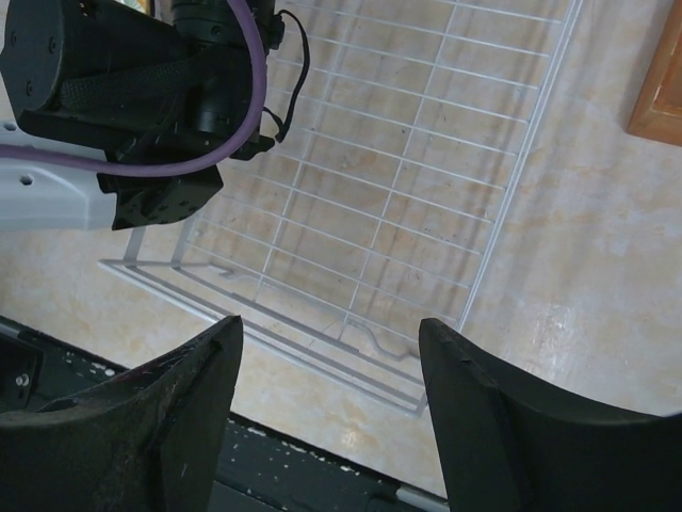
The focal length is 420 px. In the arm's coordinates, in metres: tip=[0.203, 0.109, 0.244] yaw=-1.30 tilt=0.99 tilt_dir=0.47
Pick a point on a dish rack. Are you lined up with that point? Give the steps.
Dish rack: at (356, 232)
Going straight down, the gripper lands at: (409, 303)
Error right in the image: about -0.048 m
Error up in the image: about 0.066 m
Image right, in the arm's axes = (cos(yaw), sin(yaw)) = (cos(-1.30), sin(-1.30)) = (0.267, -0.964)
Image up, in the arm's axes = (-sin(yaw), cos(yaw)) = (0.964, 0.267)
Move = error right * image right + error up * image up = -0.048 * (0.267, -0.964) + 0.066 * (0.964, 0.267) = (0.051, 0.064) m
New position = tip + move = (0.203, 0.109) + (0.051, 0.064) = (0.254, 0.173) m
Length of the move = sqrt(0.051^2 + 0.064^2) = 0.082 m
Lined up (within 0.02 m)? 0.082 >= 0.02, so no
